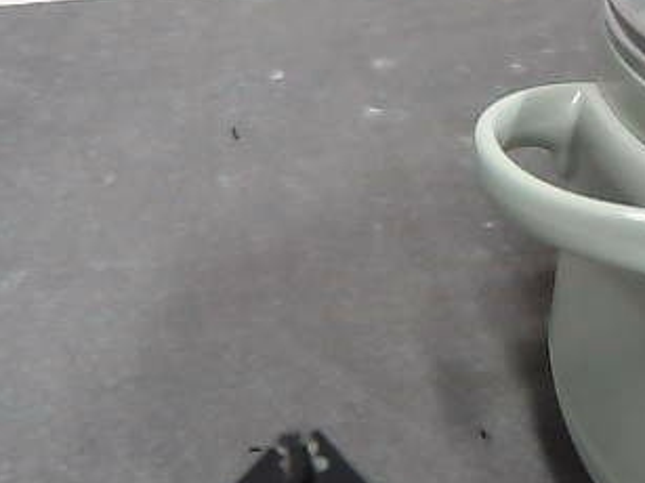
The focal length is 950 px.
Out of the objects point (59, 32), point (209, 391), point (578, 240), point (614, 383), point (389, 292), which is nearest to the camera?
point (578, 240)

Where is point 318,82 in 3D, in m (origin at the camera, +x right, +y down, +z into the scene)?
(-0.003, -0.094, 0.566)

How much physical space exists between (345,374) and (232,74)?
0.302 m

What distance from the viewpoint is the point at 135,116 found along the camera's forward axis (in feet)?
1.769

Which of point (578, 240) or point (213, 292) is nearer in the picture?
point (578, 240)

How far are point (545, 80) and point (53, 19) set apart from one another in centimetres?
36.7

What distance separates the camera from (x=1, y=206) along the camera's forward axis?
0.455 m

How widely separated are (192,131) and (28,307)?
17.0cm

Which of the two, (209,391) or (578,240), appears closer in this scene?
(578,240)

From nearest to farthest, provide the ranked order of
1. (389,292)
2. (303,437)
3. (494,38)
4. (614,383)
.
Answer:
(614,383), (303,437), (389,292), (494,38)

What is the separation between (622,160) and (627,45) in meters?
0.029

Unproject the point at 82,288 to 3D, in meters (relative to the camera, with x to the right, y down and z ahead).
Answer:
(-0.098, 0.019, 0.389)

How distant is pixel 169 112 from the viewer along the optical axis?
542 mm

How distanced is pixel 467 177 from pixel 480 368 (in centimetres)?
14.3

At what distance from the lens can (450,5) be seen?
0.674m

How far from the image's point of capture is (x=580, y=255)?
18.7 centimetres

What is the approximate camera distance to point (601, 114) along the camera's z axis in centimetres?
21.8

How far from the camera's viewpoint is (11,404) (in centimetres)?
32.7

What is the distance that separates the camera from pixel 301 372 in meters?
0.333

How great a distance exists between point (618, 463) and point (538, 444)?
64 millimetres

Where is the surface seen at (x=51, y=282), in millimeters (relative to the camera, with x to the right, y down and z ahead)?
(-112, 17, 393)

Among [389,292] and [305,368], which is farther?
[389,292]

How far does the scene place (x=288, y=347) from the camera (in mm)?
347
